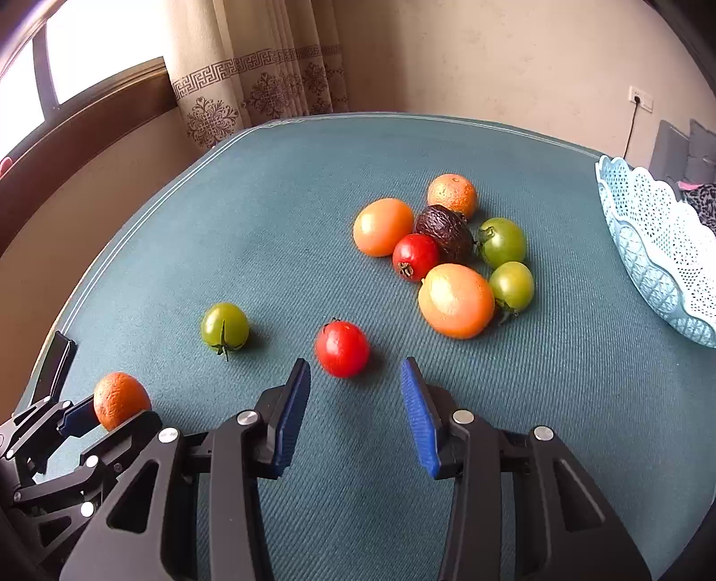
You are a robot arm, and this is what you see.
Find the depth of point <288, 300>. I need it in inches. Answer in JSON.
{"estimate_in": 7}
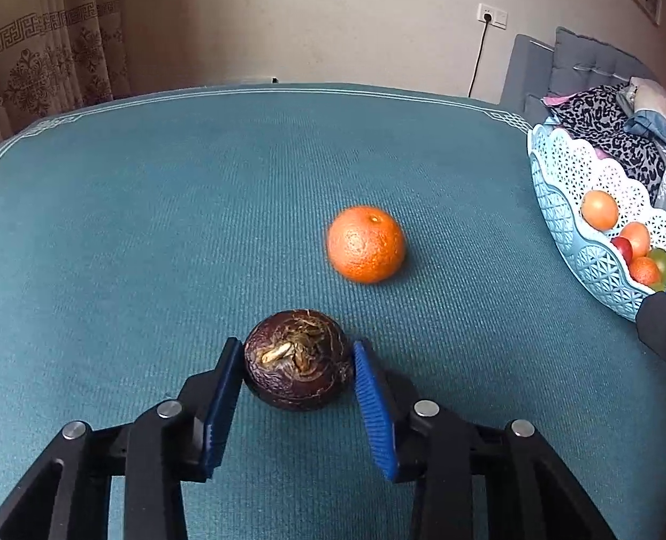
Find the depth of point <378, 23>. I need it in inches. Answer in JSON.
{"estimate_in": 41}
